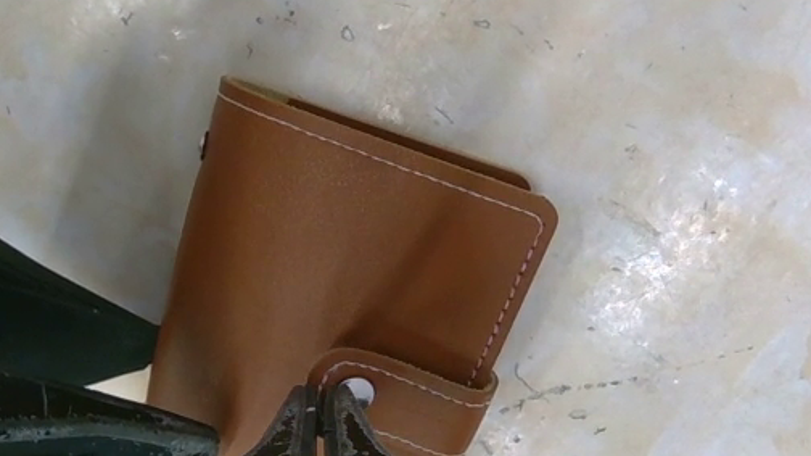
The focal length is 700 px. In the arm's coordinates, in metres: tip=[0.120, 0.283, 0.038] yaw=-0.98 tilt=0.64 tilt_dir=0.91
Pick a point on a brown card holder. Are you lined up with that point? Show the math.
Brown card holder: at (367, 240)
Spot straight below the gripper: (350, 355)
Error right in the picture: about 0.007 m
Error up in the picture: about 0.032 m
Picture right, in the arm's axes = (cos(yaw), sin(yaw)) = (cos(-0.98), sin(-0.98)) = (0.557, -0.830)
Picture up, in the arm's axes = (-sin(yaw), cos(yaw)) = (0.830, 0.557)
Move = error right * picture right + error up * picture up = 0.007 * (0.557, -0.830) + 0.032 * (0.830, 0.557) = (0.030, 0.012) m
New position = tip + move = (0.120, 0.283) + (0.030, 0.012) = (0.150, 0.295) m
Distance to move = sqrt(0.030^2 + 0.012^2) = 0.032 m
Lined up (within 0.02 m)? 0.032 >= 0.02, so no
